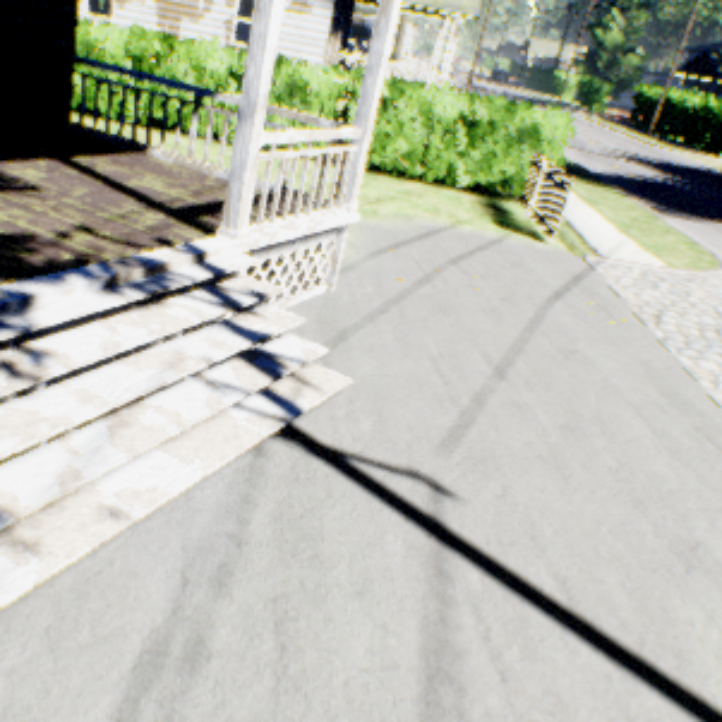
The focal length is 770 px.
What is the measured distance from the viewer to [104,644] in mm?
3909

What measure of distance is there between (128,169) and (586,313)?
684 centimetres

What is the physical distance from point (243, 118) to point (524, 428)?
3952 mm

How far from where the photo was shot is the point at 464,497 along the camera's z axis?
6151mm

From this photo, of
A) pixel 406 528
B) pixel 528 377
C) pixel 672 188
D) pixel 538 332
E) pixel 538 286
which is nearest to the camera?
pixel 406 528

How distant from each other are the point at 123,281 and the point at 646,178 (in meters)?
27.9

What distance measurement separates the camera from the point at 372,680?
4.19 metres

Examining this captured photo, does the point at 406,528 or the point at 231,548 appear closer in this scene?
the point at 231,548

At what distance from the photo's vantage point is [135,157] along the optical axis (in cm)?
1050

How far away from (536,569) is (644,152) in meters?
40.2

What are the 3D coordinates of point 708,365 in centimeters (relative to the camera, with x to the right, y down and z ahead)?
(441, 6, 1058)

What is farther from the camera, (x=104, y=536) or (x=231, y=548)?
(x=231, y=548)

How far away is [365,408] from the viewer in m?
7.18

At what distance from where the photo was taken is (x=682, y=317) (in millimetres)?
12478

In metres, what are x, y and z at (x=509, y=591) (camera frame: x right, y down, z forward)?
(0.94, 1.52, 5.21)

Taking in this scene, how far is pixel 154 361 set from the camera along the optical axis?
575 cm

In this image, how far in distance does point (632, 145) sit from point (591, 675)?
4433 cm

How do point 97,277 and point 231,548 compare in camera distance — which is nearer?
point 231,548

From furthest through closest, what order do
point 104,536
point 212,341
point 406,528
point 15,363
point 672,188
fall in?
point 672,188 > point 212,341 > point 406,528 > point 15,363 > point 104,536

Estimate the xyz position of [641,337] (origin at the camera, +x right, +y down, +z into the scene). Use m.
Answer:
(3.80, -0.33, 11.20)

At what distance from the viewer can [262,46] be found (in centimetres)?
682

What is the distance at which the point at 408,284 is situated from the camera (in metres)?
11.2

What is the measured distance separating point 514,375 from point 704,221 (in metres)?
16.4
